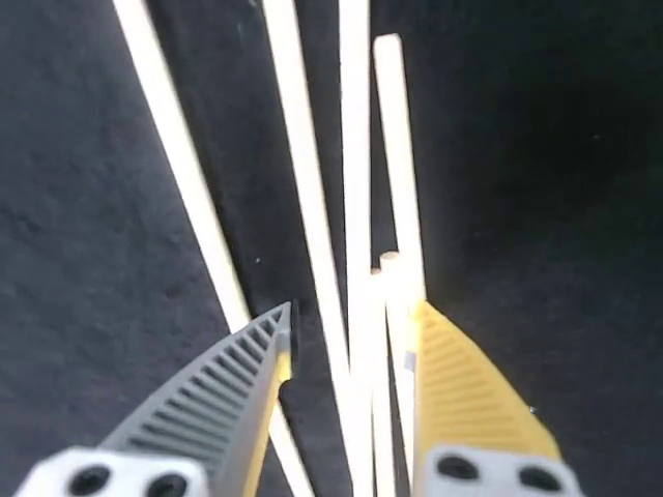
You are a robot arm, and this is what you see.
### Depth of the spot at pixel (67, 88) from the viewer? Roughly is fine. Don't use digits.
Ten centimetres

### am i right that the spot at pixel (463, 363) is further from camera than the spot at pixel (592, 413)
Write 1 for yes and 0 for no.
0

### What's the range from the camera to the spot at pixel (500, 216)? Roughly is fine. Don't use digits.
Eleven centimetres

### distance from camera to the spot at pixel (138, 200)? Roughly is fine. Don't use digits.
Twelve centimetres

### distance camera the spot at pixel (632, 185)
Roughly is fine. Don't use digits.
Eleven centimetres

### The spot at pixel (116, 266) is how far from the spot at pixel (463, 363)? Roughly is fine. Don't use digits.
Nine centimetres

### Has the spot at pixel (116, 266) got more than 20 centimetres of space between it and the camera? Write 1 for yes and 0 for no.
0

